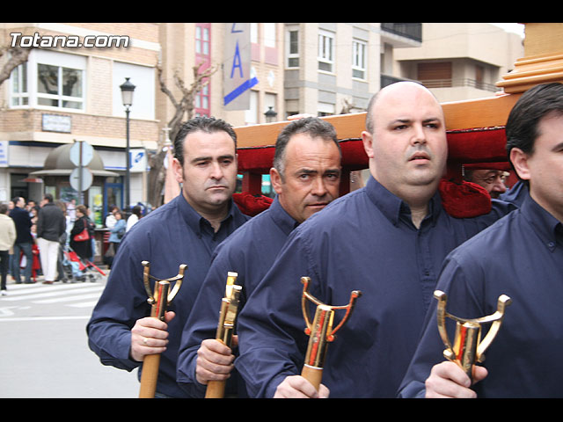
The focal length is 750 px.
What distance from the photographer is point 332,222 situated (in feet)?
7.13

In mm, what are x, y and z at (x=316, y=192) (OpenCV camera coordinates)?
(121, -63, 2600)

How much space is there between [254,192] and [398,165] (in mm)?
1588

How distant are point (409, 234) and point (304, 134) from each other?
662 mm

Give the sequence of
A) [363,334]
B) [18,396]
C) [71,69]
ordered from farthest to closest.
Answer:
[71,69], [18,396], [363,334]

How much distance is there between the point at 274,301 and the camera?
7.28 feet

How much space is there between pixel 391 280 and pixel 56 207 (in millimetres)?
12067

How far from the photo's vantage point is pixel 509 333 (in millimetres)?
1646

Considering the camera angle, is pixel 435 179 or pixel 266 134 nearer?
pixel 435 179

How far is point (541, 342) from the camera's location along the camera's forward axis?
5.33 ft

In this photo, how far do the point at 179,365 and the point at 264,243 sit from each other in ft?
1.70

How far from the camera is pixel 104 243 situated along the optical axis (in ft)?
58.2

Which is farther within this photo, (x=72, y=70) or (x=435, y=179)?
(x=72, y=70)

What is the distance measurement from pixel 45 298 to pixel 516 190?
1044 cm

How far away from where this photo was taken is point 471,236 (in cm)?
219

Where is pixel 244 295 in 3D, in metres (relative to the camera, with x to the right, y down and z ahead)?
(-0.13, 0.30, 2.60)

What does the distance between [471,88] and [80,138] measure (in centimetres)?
2007

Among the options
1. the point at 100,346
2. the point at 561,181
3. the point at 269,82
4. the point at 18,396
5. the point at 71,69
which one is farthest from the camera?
the point at 269,82

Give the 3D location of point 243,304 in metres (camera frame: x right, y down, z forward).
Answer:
(-0.13, 0.33, 2.60)

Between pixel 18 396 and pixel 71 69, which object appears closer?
pixel 18 396

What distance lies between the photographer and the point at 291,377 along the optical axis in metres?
1.89

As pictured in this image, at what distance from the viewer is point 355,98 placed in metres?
31.0

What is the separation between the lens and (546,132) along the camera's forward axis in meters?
1.74
